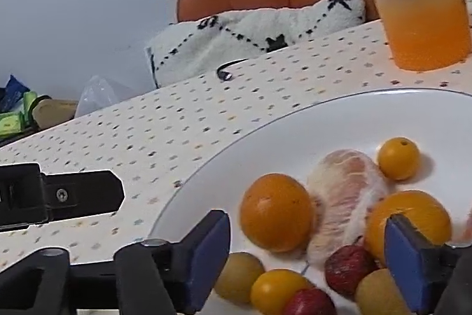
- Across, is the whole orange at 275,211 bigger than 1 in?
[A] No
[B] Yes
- [B] Yes
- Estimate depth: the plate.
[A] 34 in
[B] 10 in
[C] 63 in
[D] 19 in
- [B] 10 in
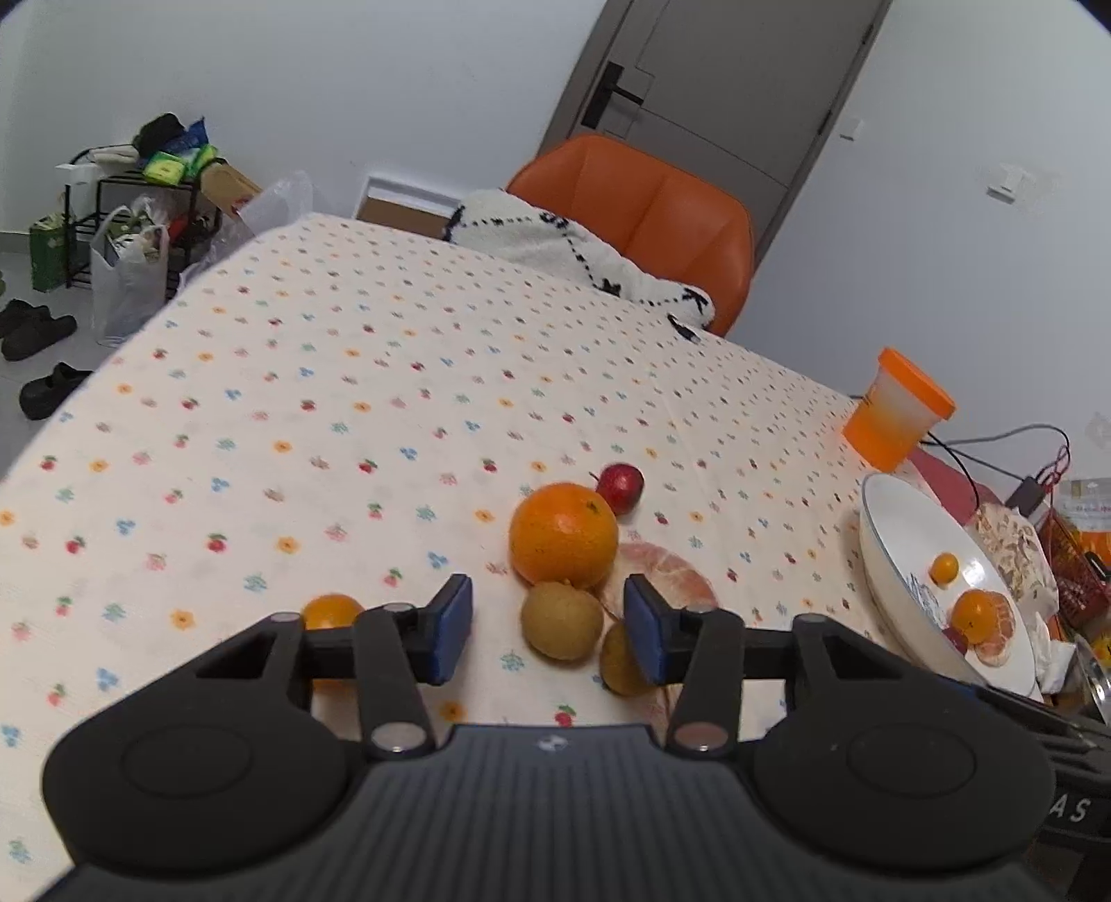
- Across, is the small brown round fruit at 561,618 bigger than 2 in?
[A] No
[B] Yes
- [A] No
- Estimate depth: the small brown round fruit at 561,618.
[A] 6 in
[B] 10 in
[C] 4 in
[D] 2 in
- [A] 6 in
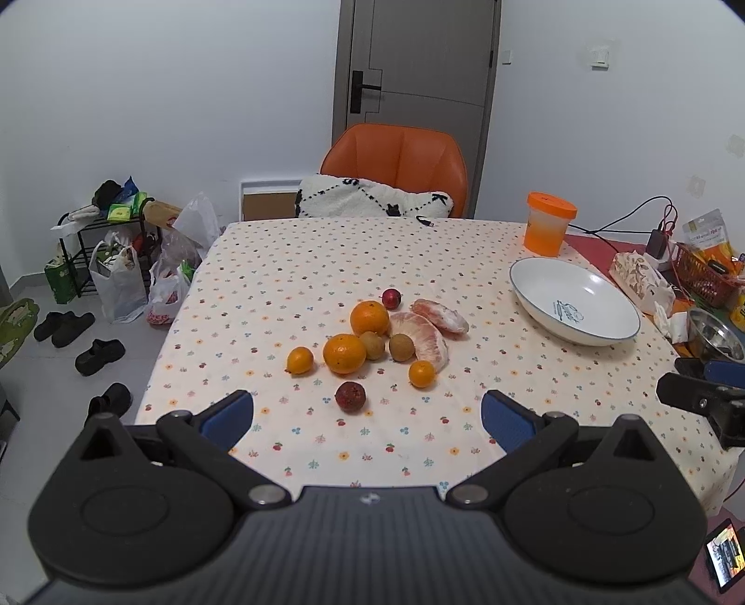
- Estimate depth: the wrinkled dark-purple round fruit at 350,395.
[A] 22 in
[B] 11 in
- [B] 11 in
